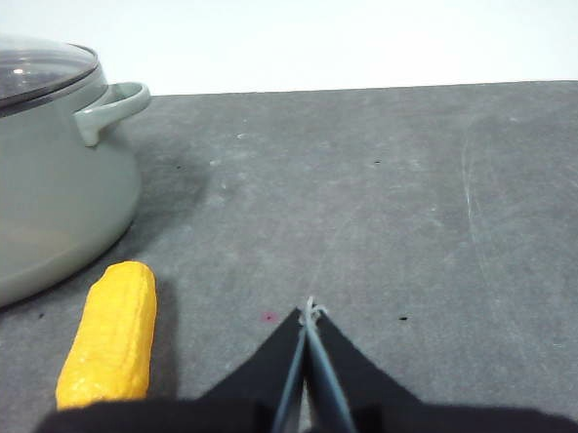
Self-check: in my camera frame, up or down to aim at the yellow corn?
Nudge it down.
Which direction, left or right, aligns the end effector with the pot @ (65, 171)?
From what I can see, left.
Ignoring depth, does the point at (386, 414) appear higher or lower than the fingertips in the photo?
In the photo, the point at (386, 414) appears lower than the fingertips.
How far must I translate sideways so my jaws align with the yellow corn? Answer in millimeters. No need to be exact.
Approximately 102mm left.
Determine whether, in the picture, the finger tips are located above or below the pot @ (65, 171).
In the picture, the finger tips are below the pot @ (65, 171).
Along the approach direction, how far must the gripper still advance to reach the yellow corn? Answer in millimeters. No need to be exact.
77mm.
